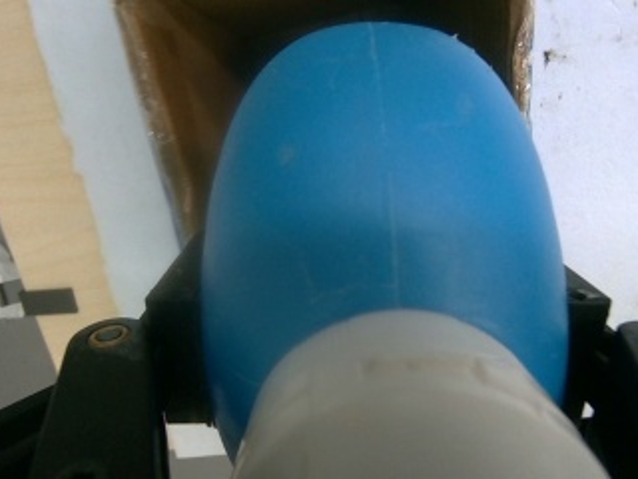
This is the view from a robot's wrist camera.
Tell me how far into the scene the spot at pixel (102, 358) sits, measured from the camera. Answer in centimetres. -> 6.6 cm from the camera.
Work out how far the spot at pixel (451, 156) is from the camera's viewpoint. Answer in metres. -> Estimated at 0.069 m.
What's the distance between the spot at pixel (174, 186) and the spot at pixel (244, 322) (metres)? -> Roughly 0.067 m in a straight line.
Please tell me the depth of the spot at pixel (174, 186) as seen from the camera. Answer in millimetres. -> Estimated at 123 mm.
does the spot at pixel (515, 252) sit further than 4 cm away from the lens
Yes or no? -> yes
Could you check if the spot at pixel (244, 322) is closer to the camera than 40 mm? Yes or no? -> no
